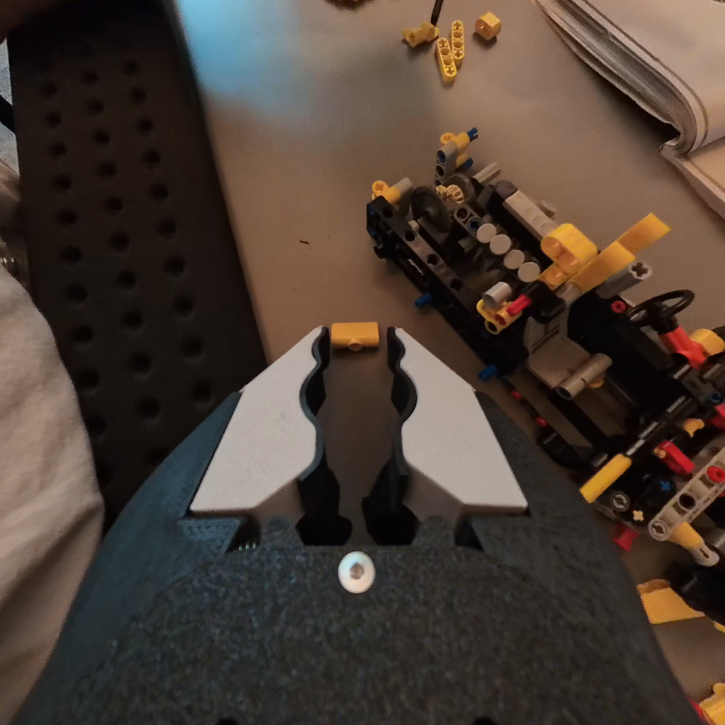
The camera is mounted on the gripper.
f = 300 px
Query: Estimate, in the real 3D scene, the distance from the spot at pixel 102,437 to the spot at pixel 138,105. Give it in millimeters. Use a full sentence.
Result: In the real scene, the spot at pixel 102,437 and the spot at pixel 138,105 are separated by 177 mm, point to point.
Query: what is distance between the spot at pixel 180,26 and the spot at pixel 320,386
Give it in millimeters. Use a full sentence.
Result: The segment joining the spot at pixel 180,26 and the spot at pixel 320,386 has a length of 276 mm.
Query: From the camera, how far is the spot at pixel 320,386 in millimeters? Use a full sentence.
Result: The depth of the spot at pixel 320,386 is 107 mm.
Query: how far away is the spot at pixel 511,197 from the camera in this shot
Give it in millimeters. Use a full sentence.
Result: In this image, the depth of the spot at pixel 511,197 is roughly 124 mm.
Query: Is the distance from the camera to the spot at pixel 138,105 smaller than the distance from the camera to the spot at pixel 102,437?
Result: no
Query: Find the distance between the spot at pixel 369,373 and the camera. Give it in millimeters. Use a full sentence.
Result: In camera coordinates, the spot at pixel 369,373 has a depth of 156 mm.
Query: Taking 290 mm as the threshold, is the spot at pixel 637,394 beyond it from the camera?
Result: no
